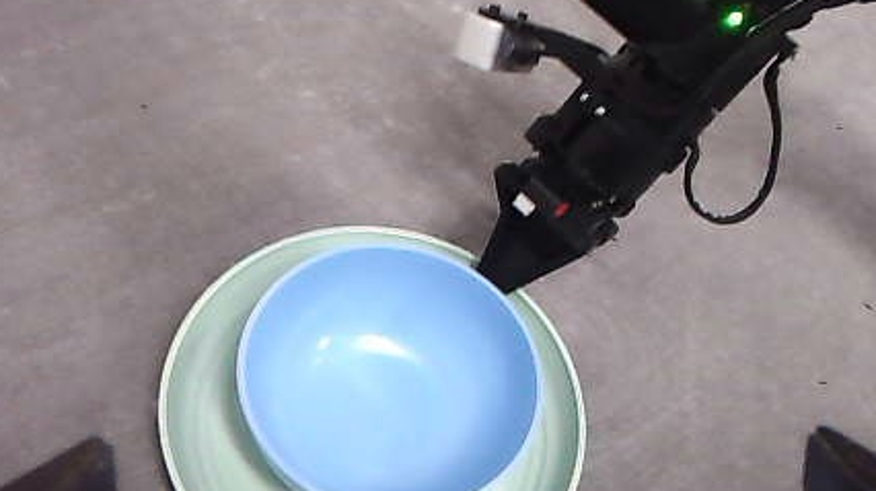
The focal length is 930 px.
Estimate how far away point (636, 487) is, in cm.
47.2
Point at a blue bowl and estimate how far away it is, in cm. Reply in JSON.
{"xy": [387, 366], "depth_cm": 49.3}
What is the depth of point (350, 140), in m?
0.608
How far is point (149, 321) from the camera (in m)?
0.487
